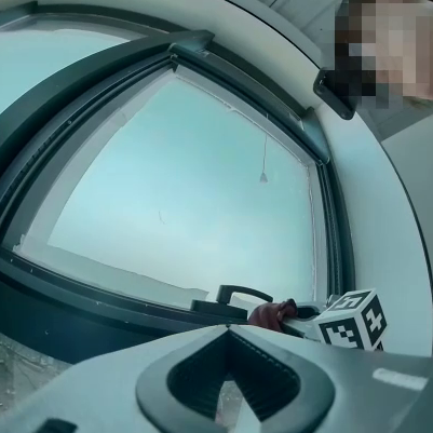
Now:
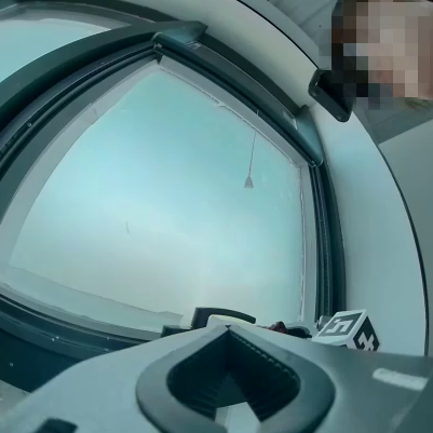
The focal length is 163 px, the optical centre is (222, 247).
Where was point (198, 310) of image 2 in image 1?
[222, 287]
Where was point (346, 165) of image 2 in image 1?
[351, 162]
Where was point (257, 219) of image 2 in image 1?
[270, 212]
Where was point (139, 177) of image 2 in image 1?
[168, 173]
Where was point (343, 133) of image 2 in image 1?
[348, 132]
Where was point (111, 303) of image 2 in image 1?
[145, 280]
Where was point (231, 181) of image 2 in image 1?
[246, 178]
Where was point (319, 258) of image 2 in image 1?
[328, 249]
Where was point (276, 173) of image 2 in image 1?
[286, 171]
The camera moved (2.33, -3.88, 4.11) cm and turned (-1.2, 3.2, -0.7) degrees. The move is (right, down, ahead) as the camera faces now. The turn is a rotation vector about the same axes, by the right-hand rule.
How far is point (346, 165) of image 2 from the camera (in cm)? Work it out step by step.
Same point in image 1: (351, 162)
Lens distortion: too large to triangulate
Estimated depth ~ 58.1 cm
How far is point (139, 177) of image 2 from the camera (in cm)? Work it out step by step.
Same point in image 1: (168, 173)
Lens distortion: too large to triangulate
Estimated depth ~ 28.9 cm
